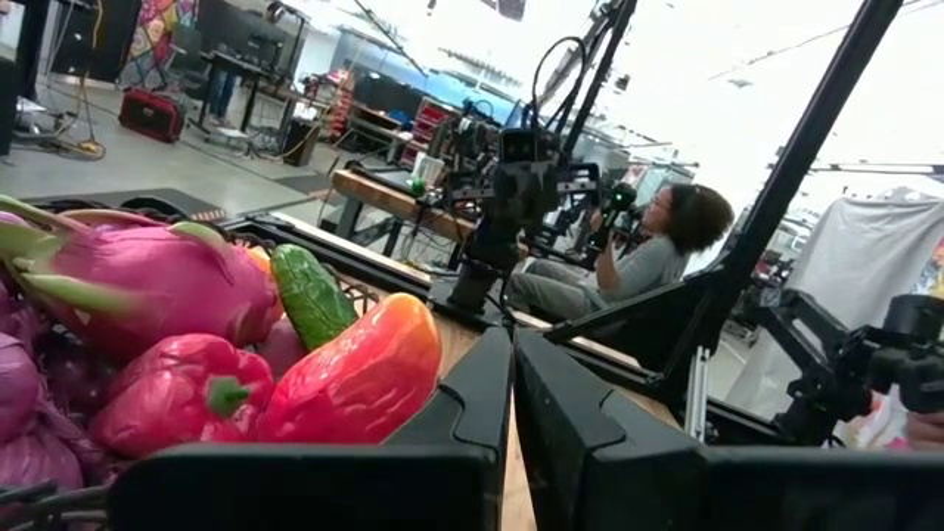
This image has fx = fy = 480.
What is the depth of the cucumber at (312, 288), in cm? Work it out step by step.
True size ≈ 3.8 cm
Endpoints: (284, 305), (333, 277)
Apparent size = √((333 − 284)² + (305 − 277)²) = 56 px
Distance = focal length × true size / apparent size = 480 × 3.8 / 56 = 32.6 cm
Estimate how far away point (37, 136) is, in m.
3.223
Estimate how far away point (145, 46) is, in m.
4.667
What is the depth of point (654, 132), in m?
5.078
